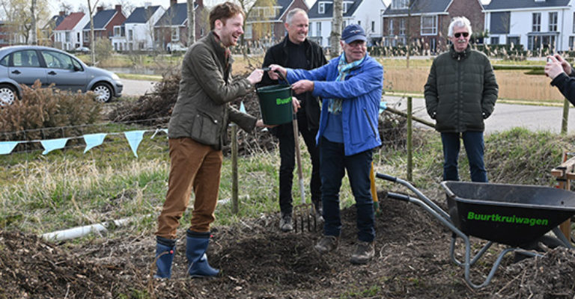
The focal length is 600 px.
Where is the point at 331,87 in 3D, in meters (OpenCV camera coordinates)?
(0.34, -0.49, 4.68)

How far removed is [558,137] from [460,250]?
11.6 ft

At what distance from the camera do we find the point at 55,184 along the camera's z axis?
682cm

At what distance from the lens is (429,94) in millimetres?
6191

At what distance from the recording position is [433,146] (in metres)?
9.12

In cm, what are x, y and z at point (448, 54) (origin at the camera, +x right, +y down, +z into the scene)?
(160, -94, 601)

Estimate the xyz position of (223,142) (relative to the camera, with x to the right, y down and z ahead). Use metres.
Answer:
(-0.47, -0.05, 4.42)

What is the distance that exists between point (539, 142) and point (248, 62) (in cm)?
489

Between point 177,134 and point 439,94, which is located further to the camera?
point 439,94

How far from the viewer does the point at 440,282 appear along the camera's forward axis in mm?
4289

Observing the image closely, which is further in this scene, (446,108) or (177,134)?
(446,108)

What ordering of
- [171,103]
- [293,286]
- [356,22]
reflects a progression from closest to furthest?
[293,286], [171,103], [356,22]

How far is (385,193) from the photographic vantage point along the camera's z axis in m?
6.27

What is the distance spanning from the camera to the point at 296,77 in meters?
5.17

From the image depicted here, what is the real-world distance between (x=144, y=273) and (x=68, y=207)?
2374 mm

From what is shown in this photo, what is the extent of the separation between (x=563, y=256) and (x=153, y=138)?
27.1 feet

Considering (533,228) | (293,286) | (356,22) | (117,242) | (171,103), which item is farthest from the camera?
(356,22)

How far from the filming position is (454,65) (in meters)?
5.93

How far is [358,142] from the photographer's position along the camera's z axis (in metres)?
4.73

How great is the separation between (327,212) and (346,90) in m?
1.10

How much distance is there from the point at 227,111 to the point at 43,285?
1.80 m

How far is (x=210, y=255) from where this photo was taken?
492 centimetres

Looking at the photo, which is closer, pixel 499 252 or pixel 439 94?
pixel 499 252
